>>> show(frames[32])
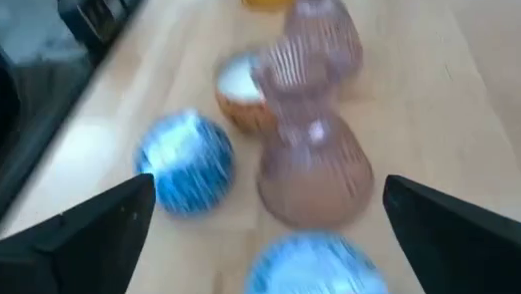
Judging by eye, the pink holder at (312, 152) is 16.3 centimeters from the camera.
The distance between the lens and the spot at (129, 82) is 29.7 centimeters.
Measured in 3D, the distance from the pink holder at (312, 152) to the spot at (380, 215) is 5.5 centimeters.
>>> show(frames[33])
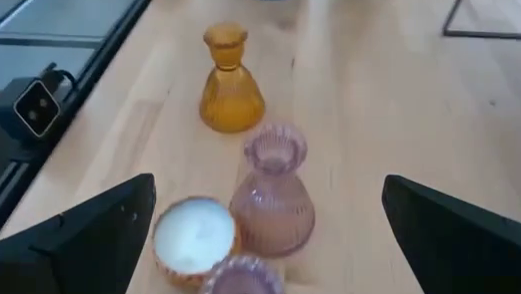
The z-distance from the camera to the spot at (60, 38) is 193.5 centimeters.
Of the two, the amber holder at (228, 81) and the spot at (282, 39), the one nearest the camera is the amber holder at (228, 81).
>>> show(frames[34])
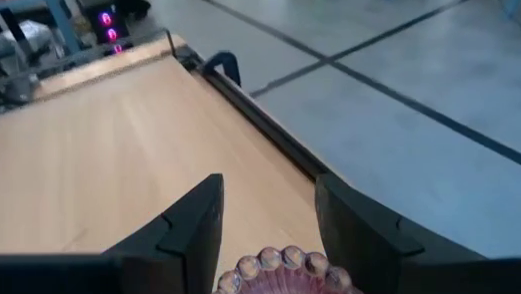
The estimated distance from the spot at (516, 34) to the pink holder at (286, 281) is 306.9 centimeters.
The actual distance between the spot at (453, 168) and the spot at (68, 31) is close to 203.5 centimeters.
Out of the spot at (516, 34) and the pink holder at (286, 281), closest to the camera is the pink holder at (286, 281).
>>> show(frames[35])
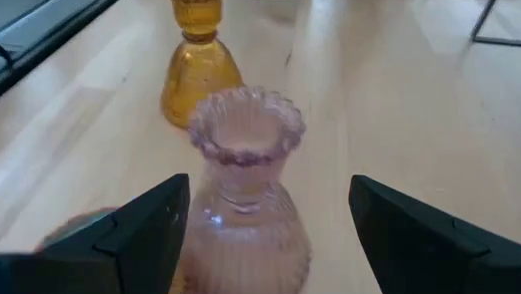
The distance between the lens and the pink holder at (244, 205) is 12.1 centimeters.
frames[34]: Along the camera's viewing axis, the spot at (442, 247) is 6.5 centimeters out.
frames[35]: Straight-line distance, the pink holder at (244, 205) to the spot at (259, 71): 19.6 centimeters.
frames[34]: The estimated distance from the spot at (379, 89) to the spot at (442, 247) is 213.2 centimeters.
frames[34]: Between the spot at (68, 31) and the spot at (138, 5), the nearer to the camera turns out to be the spot at (68, 31).
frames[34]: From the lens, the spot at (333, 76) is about 220.2 centimeters away.
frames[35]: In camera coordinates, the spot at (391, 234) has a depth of 8.6 centimeters.
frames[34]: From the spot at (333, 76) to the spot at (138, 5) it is 210.8 centimeters.
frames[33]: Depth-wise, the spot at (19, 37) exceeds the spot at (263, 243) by 170.9 centimeters.
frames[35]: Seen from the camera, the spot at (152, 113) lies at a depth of 24.6 centimeters.
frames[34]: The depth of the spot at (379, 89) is 204.5 centimeters.
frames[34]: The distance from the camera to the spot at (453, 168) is 155.5 centimeters.
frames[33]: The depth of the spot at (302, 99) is 35.4 centimeters.
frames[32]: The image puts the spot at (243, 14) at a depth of 32.9 centimeters.
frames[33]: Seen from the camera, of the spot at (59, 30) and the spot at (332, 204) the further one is the spot at (59, 30).
